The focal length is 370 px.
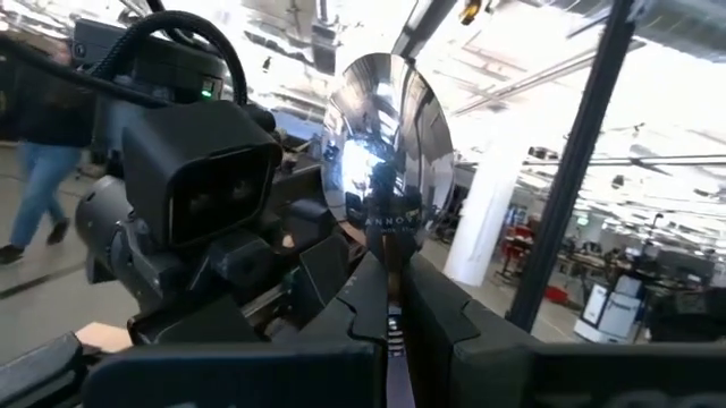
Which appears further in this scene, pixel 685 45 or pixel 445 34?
pixel 445 34

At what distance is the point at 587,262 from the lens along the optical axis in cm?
458.0

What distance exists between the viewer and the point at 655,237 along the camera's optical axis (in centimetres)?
427.2

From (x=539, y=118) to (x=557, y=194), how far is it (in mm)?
4319

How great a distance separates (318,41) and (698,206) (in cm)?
474.9

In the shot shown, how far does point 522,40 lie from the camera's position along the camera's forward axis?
3.551 meters

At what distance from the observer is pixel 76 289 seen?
2515 mm

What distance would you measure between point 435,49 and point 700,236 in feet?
11.935

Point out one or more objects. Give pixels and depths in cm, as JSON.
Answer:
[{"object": "lilac-handled spoon", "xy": [386, 135], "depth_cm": 9.2}]

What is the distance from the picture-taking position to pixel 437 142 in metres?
0.094

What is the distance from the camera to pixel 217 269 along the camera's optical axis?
157mm

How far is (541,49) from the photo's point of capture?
3585mm

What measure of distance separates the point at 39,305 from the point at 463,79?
4295 millimetres

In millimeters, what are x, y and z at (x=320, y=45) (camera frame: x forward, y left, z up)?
(4492, 558, 1985)

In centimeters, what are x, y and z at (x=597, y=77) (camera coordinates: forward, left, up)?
(54.5, -34.7, 19.5)

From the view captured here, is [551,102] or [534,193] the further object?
[534,193]

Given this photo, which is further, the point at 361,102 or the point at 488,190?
the point at 488,190

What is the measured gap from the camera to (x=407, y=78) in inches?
3.59
